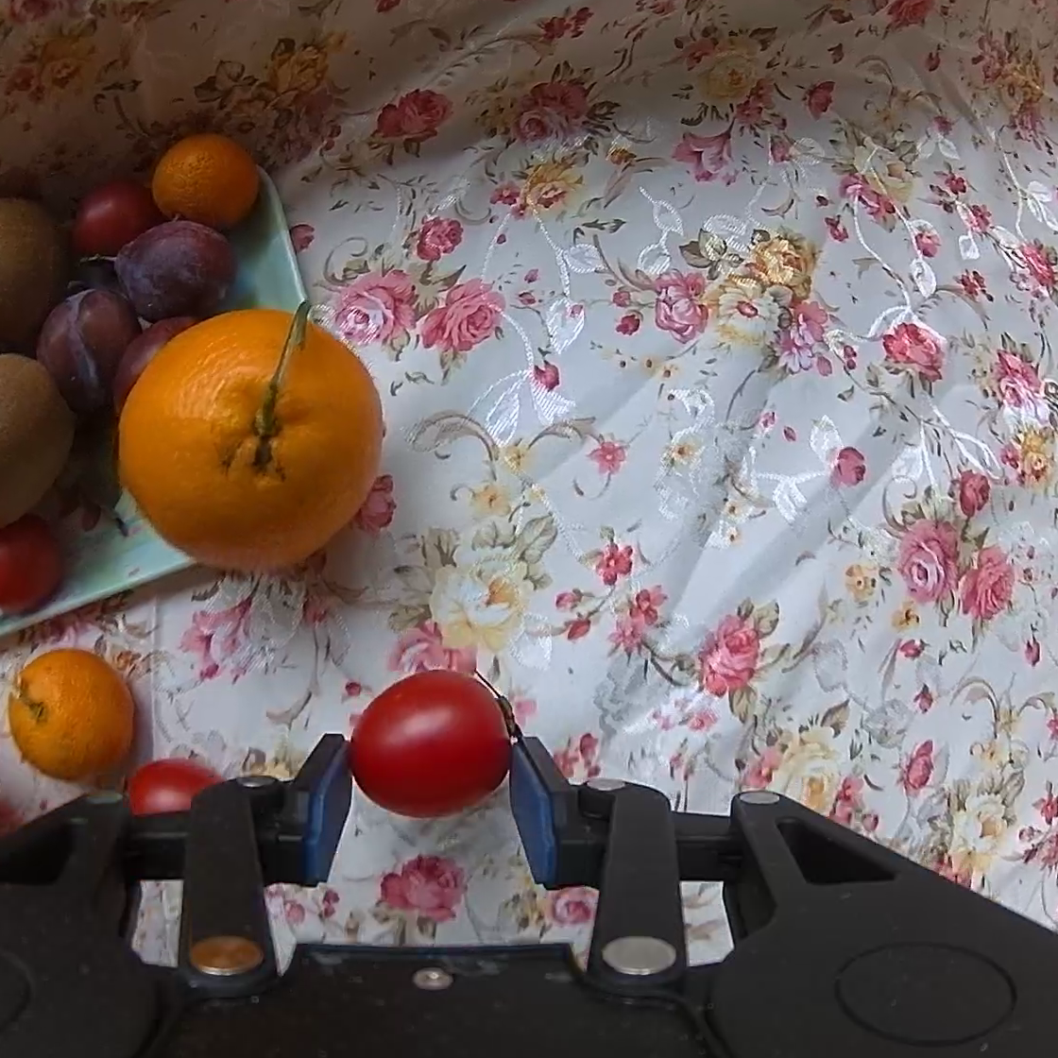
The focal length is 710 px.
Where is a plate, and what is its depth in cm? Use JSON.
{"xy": [88, 567], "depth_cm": 21.7}
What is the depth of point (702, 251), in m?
0.213
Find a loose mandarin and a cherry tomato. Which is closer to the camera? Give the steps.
Loose mandarin: pixel (71, 713), depth ≈ 18.5 cm
Cherry tomato: pixel (430, 743), depth ≈ 12.9 cm
Compare the depths: 12.9 < 18.5
Closer to the camera: cherry tomato
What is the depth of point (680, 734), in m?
0.197
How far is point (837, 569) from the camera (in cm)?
19.9
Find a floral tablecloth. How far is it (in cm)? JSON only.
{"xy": [796, 387], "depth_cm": 20.6}
